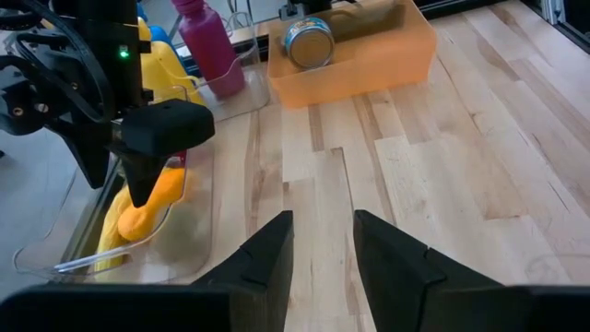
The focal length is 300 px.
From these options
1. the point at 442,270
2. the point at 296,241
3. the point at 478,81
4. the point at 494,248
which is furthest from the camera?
the point at 478,81

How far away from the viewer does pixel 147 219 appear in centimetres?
36.5

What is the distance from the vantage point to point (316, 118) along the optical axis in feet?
1.546

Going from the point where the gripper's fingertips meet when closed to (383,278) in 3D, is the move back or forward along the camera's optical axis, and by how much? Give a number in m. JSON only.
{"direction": "back", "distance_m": 0.030}

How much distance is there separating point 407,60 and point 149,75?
38.0 cm

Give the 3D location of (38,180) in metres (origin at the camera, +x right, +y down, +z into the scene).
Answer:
(-1.847, 0.081, 2.102)

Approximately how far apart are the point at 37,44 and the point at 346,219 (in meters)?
0.320

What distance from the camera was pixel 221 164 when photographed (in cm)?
46.0

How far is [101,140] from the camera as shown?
29.4cm

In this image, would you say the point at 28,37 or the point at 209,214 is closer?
the point at 28,37

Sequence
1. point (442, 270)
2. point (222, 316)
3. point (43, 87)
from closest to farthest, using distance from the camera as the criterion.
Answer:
1. point (222, 316)
2. point (442, 270)
3. point (43, 87)

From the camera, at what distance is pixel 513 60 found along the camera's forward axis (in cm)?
44.7

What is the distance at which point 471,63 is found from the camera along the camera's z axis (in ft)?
1.527

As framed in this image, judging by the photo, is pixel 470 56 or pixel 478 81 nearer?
pixel 478 81

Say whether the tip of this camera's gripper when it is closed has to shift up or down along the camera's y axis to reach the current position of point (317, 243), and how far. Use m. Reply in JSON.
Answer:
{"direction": "down", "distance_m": 0.066}

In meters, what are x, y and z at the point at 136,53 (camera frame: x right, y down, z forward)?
(-0.131, -0.095, 0.241)

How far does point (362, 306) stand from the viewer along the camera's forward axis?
0.943 feet

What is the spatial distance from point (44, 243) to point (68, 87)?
325 mm

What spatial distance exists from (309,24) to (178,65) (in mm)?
224

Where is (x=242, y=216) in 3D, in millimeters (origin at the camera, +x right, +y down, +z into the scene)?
(-71, 62, 389)

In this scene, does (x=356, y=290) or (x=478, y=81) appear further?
(x=478, y=81)

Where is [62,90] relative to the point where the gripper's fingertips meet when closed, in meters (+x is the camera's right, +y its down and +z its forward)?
(-0.176, -0.074, 0.098)

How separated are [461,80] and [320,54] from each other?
9.08 inches

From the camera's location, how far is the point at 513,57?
0.451m

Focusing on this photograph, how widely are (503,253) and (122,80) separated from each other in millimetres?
375

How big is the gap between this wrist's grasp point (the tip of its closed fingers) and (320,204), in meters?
0.265

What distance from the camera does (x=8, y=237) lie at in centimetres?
179.8
